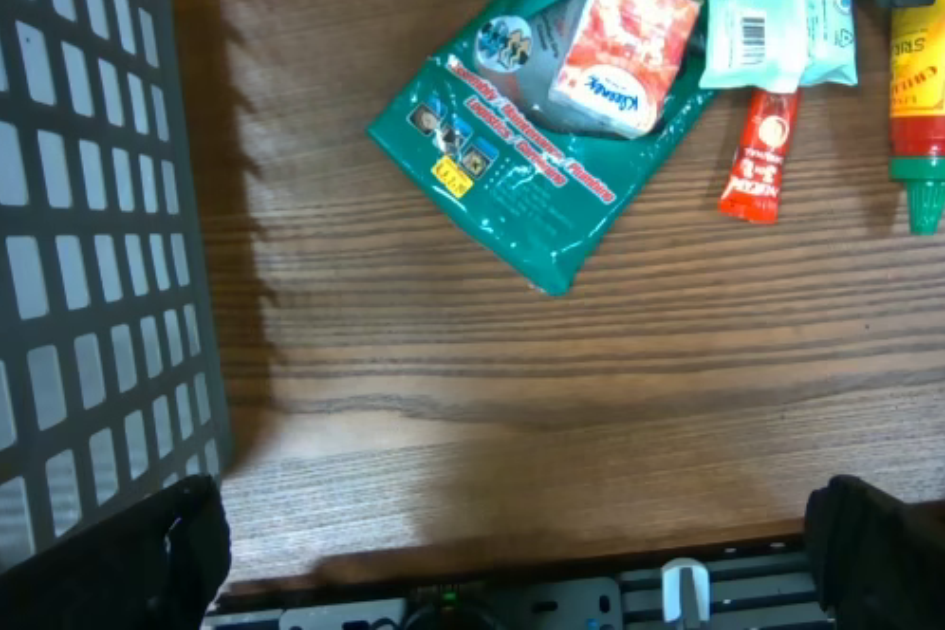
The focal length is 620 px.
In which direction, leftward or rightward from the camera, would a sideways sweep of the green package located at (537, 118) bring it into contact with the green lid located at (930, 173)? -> rightward
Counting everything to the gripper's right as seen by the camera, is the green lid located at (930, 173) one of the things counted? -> yes
